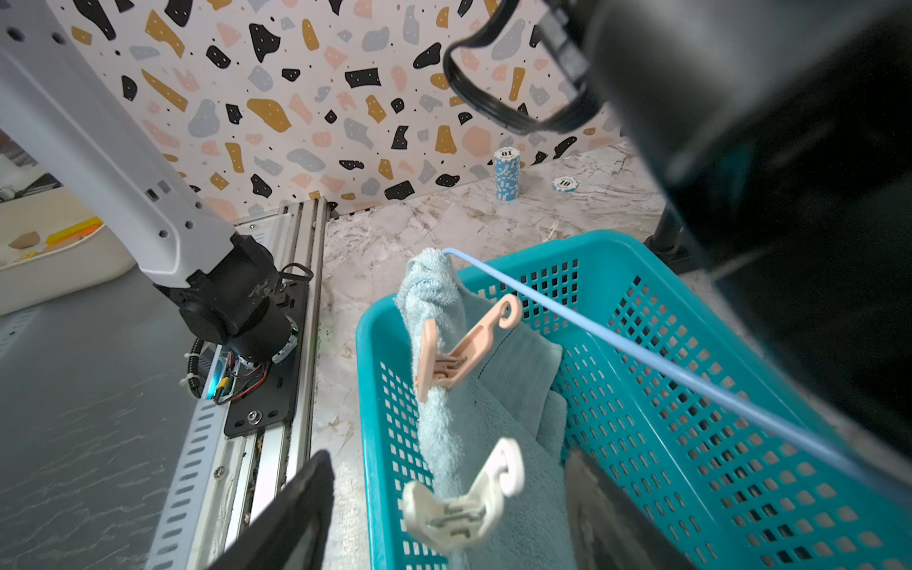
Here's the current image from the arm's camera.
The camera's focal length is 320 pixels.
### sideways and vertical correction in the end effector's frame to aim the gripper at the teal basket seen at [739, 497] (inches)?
8.0 in right, 5.5 in down.

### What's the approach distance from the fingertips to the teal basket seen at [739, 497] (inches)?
Approx. 3.1 in.

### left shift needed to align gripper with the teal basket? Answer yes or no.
No.

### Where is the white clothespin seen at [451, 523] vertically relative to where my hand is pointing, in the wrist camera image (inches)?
0.9 in down.

